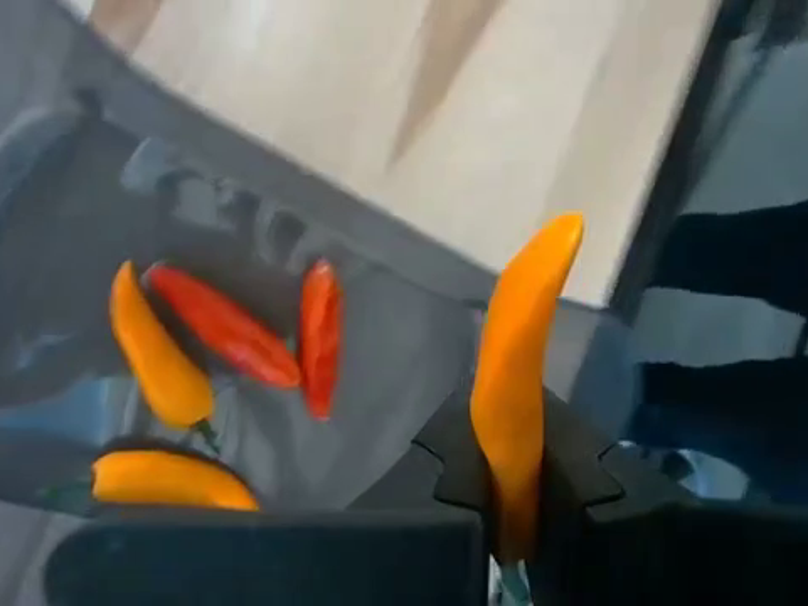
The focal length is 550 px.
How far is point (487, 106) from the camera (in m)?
0.226
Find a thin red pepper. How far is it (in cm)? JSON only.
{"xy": [229, 330], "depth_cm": 18.5}
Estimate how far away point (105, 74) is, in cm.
16.9
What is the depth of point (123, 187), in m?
0.175
